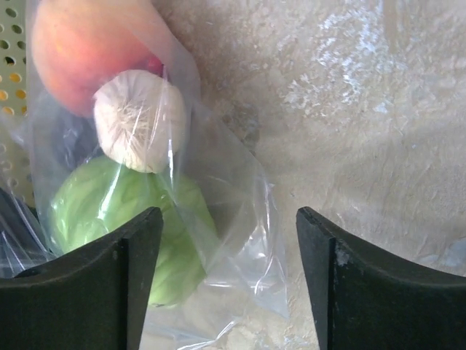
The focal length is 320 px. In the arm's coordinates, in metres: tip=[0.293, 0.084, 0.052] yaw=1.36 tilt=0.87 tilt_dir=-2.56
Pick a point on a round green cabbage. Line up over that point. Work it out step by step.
Round green cabbage: pixel (106, 192)
Spot straight below the gripper: (278, 187)
Error right in the picture: about -0.045 m
Error up in the picture: about 0.010 m
Picture right, in the arm's axes = (cos(yaw), sin(yaw)) = (cos(1.36), sin(1.36)) = (0.209, 0.978)
Picture up, in the arm's axes = (-sin(yaw), cos(yaw)) = (-0.978, 0.209)
Move = error right * picture right + error up * picture up = -0.045 * (0.209, 0.978) + 0.010 * (-0.978, 0.209) = (-0.019, -0.042) m
Target = tip + move = (0.293, 0.084) + (-0.019, -0.042) = (0.274, 0.042) m
Length of the move = sqrt((-0.019)^2 + (-0.042)^2) = 0.046 m
Lined up to begin with (within 0.02 m)? 0.046 >= 0.02, so no
